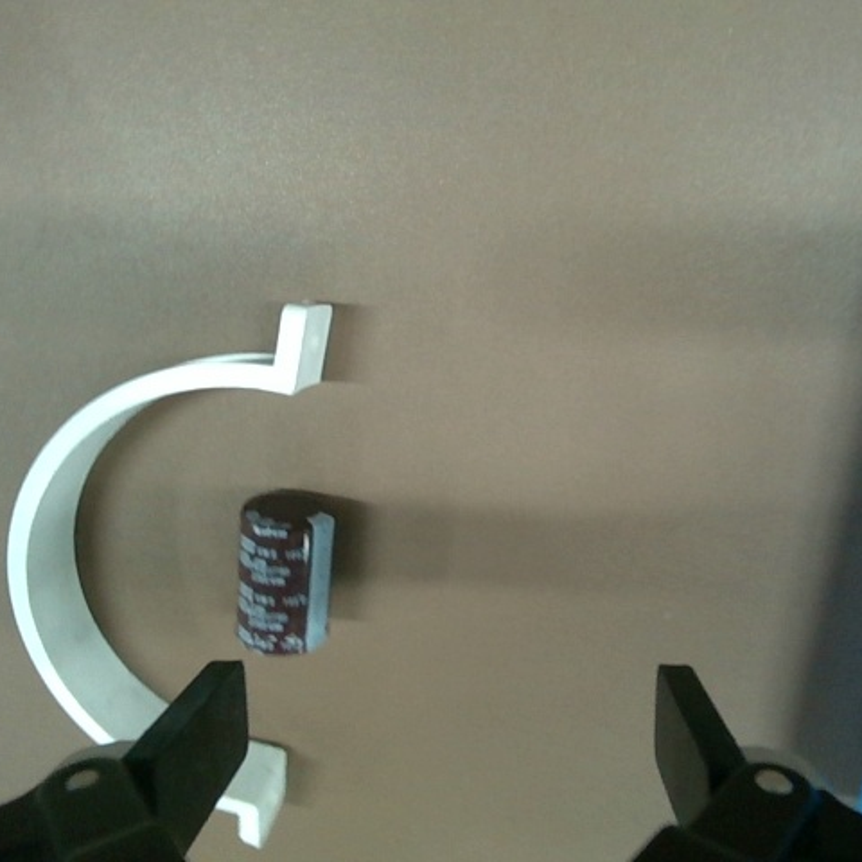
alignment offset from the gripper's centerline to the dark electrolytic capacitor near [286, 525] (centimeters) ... 5.2 left, 3.2 up
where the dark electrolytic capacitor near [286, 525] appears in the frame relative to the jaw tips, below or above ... above
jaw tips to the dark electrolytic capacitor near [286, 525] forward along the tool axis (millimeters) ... 48
